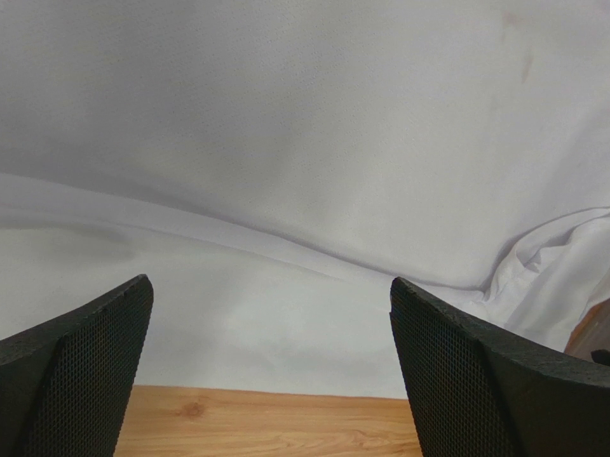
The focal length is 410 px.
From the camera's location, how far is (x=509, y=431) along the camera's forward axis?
76 millimetres

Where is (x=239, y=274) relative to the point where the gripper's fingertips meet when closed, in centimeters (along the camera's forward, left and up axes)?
(5.3, 2.0, -0.2)

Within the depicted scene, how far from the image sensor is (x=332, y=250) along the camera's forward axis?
22.7cm

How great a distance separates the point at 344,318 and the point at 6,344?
0.203 meters

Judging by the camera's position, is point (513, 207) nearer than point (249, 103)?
No

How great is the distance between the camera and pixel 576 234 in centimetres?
37.8

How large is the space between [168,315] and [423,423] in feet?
0.403

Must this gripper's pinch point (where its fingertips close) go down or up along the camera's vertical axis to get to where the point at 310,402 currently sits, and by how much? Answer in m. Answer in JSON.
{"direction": "down", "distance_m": 0.100}

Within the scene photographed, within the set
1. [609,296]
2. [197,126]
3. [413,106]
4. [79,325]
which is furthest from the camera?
[609,296]

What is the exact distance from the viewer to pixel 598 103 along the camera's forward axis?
29.8 cm

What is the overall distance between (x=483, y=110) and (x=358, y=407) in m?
0.230

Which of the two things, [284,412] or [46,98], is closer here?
[46,98]

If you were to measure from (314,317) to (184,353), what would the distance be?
79mm

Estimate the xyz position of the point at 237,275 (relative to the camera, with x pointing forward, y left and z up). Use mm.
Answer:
(201, 34, -23)

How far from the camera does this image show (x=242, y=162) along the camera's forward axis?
0.175 metres

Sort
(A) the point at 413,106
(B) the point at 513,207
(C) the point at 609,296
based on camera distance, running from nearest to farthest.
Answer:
(A) the point at 413,106 → (B) the point at 513,207 → (C) the point at 609,296

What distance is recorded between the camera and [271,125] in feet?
0.570

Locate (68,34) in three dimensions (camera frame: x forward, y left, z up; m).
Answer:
(0.123, 0.074, 0.061)

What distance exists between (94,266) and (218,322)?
0.071 m

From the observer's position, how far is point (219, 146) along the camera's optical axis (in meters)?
0.166

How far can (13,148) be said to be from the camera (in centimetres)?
12.8

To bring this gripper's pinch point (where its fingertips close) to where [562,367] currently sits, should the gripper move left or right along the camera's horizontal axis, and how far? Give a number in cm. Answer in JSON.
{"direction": "right", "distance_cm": 5.8}

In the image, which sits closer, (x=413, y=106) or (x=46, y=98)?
(x=46, y=98)

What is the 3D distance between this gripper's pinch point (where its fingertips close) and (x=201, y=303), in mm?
64

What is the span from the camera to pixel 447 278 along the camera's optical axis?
0.991ft

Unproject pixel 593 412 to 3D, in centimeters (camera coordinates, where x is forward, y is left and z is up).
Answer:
(5.7, -3.8, -2.4)

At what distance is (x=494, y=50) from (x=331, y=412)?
25.6cm
